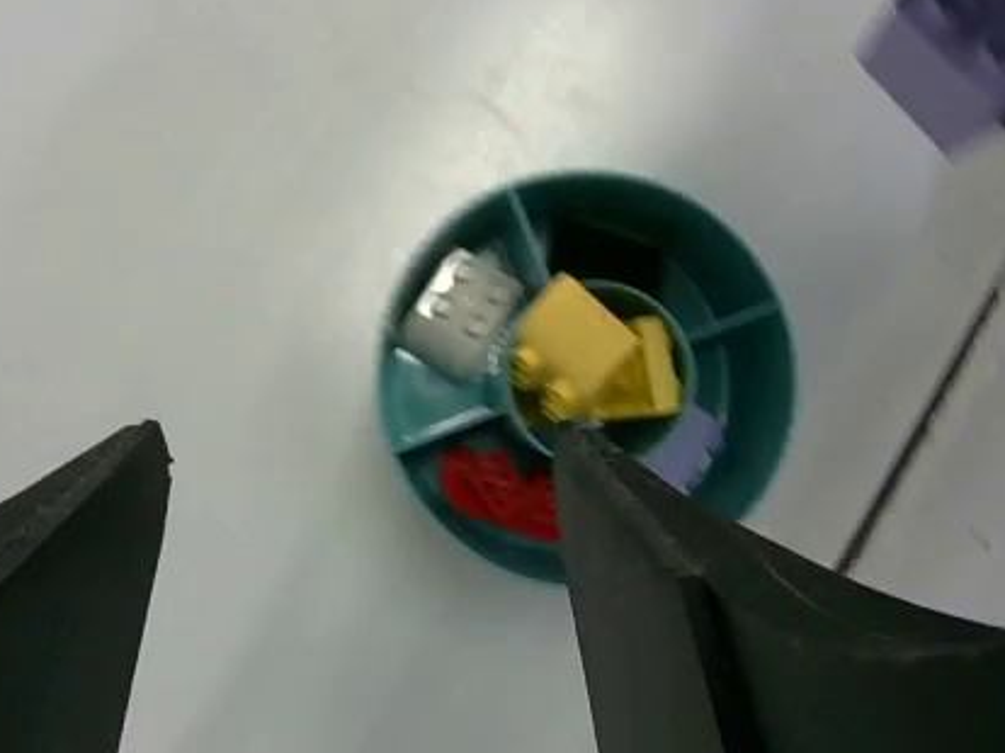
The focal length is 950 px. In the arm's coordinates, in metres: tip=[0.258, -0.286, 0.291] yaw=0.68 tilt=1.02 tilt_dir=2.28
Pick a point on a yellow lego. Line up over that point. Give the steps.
Yellow lego: pixel (571, 343)
Spot straight below the gripper: (405, 459)
Error right in the picture: about 0.054 m
Error up in the picture: about 0.035 m
Picture right, in the arm's axes = (cos(yaw), sin(yaw)) = (cos(0.68), sin(0.68)) = (0.778, 0.629)
Picture up, in the arm's axes = (-sin(yaw), cos(yaw)) = (-0.629, 0.778)
Move = error right * picture right + error up * picture up = 0.054 * (0.778, 0.629) + 0.035 * (-0.629, 0.778) = (0.020, 0.061) m
New position = tip + move = (0.258, -0.286) + (0.020, 0.061) = (0.278, -0.225) m
Distance to move = sqrt(0.020^2 + 0.061^2) = 0.064 m
Already lined up (within 0.02 m)? 0.064 >= 0.02, so no
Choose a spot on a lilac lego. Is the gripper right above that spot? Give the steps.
Lilac lego: pixel (960, 52)
Spot straight below the gripper: (405, 459)
Error right in the picture: about 0.122 m
Error up in the picture: about 0.080 m
Picture right, in the arm's axes = (cos(yaw), sin(yaw)) = (cos(0.68), sin(0.68)) = (0.778, 0.629)
Picture up, in the arm's axes = (-sin(yaw), cos(yaw)) = (-0.629, 0.778)
Move = error right * picture right + error up * picture up = 0.122 * (0.778, 0.629) + 0.080 * (-0.629, 0.778) = (0.045, 0.139) m
New position = tip + move = (0.258, -0.286) + (0.045, 0.139) = (0.303, -0.147) m
Distance to move = sqrt(0.045^2 + 0.139^2) = 0.146 m
Lined up (within 0.02 m)? 0.146 >= 0.02, so no
